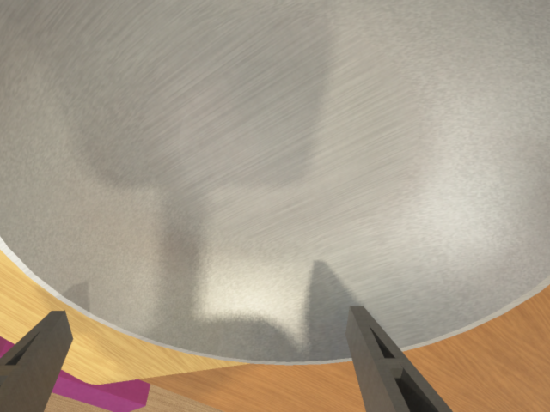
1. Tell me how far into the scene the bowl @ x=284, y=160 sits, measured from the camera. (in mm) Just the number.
134
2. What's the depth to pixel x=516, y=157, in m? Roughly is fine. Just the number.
0.11
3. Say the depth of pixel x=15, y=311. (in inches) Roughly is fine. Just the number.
9
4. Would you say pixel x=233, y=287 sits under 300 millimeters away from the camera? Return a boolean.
true
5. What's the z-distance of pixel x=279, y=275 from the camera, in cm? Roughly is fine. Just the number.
17
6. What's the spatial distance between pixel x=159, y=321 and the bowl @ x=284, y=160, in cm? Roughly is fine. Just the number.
8
